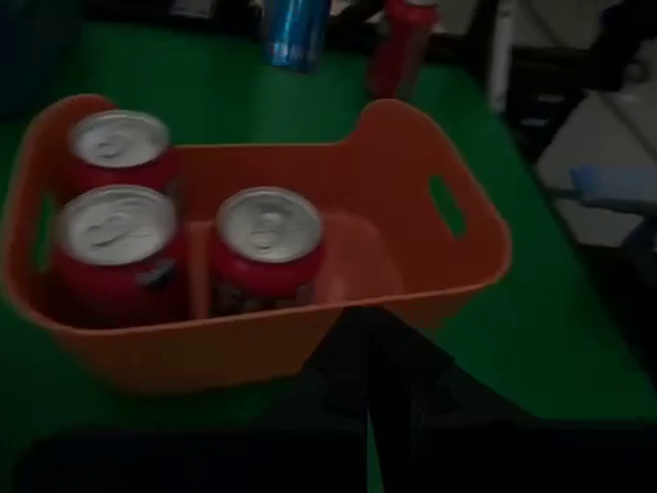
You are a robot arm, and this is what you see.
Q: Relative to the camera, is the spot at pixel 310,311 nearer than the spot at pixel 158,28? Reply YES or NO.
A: YES
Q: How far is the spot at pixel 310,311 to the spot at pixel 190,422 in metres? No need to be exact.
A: 0.13
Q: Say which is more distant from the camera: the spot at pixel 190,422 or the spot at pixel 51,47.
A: spot at pixel 51,47
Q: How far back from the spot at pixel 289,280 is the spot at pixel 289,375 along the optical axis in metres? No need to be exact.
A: 0.08
